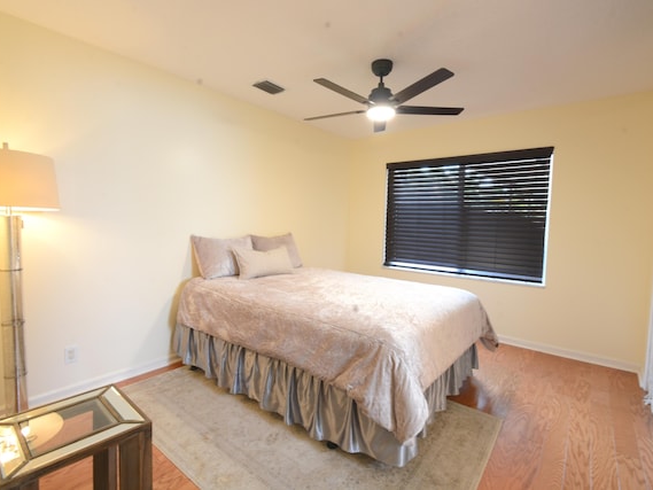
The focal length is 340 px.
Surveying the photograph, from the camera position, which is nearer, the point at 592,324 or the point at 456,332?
the point at 456,332

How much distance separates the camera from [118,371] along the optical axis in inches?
102

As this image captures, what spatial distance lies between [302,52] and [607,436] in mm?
3151

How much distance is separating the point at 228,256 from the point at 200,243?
0.87ft

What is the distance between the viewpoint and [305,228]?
4.18m

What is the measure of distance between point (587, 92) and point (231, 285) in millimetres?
3406

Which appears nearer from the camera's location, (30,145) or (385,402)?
(385,402)

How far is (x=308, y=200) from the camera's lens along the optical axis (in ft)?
13.8

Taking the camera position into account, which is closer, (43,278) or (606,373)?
(43,278)

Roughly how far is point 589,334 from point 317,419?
281 cm

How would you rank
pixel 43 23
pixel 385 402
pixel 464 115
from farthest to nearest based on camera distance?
pixel 464 115 > pixel 43 23 > pixel 385 402

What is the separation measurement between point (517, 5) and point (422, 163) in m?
2.30

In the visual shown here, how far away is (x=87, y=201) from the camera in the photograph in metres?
2.39

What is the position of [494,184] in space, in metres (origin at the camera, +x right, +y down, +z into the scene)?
(1.80, -0.65, 3.68)

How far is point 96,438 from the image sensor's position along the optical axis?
3.84 feet

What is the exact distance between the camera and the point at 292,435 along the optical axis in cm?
200

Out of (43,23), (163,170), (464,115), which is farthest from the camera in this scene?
(464,115)

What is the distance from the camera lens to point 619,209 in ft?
9.99

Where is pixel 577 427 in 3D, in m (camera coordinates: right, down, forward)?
(1.58, 1.15, 2.16)

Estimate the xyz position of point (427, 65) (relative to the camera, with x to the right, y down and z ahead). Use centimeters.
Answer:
(75, -134, 255)

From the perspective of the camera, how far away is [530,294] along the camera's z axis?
3493 millimetres

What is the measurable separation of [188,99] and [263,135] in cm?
85

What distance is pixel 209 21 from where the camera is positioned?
207cm
